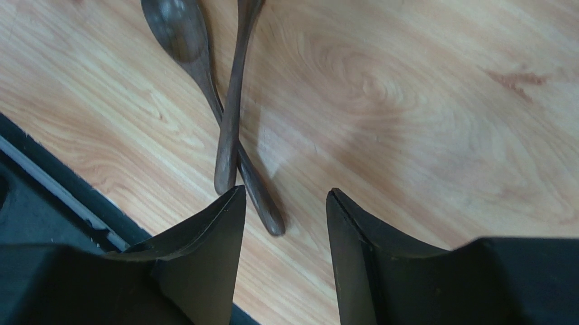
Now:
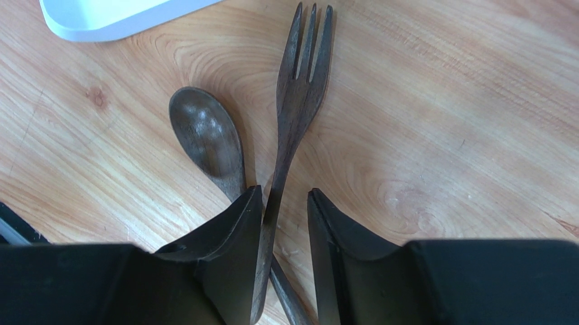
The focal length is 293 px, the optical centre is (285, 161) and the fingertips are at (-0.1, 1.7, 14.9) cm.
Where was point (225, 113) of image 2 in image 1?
out of view
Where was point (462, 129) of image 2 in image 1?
out of view
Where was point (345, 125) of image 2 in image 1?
out of view
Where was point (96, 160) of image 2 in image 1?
[74, 55]
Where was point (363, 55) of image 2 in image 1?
out of view
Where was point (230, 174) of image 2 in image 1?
[198, 58]
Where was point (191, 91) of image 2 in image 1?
out of view
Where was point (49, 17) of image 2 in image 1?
out of view
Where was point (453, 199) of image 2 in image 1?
[394, 59]
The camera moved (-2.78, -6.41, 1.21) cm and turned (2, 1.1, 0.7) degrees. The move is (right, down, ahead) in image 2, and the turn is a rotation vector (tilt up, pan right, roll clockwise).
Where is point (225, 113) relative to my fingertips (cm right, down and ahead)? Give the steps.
Match in image 1: out of view, so can't triangulate
Depth: about 14.5 cm
Right of the camera = (x - centre x) * depth / focal length = (225 - 285) * 14.5 / 293 = -3.0 cm
Down from the camera = (y - centre y) * depth / focal length = (113 - 161) * 14.5 / 293 = -2.4 cm
Offset = (right, down, depth) - fingertips = (-3.0, -2.4, 14.5) - (-0.1, 1.7, 14.9) = (-2.9, -4.1, -0.4) cm
Between the fingers? no
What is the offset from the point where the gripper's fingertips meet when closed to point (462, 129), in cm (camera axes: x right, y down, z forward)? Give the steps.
Match in image 1: out of view, so can't triangulate
Depth: about 13.0 cm
Right of the camera = (x - centre x) * depth / focal length = (462 - 285) * 13.0 / 293 = 7.9 cm
Down from the camera = (y - centre y) * depth / focal length = (129 - 161) * 13.0 / 293 = -1.4 cm
Offset = (right, down, depth) - fingertips = (7.9, -1.4, 13.0) - (-0.1, 1.7, 14.9) = (8.0, -3.1, -1.9) cm
Between the fingers? no
